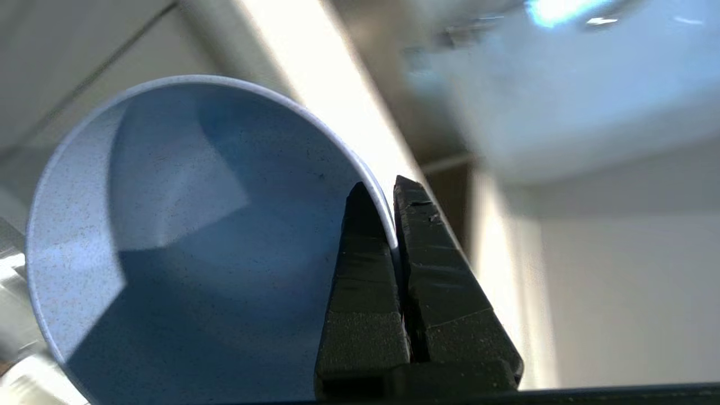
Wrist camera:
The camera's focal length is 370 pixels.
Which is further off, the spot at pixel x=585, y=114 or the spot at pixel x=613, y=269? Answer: spot at pixel x=585, y=114
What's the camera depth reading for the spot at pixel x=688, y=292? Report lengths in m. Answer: 0.504
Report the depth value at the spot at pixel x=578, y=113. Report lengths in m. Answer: 0.853
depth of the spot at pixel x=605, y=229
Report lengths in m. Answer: 0.661
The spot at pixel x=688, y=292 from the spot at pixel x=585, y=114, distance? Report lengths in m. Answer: 0.488
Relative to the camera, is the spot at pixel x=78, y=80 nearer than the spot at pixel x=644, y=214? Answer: yep
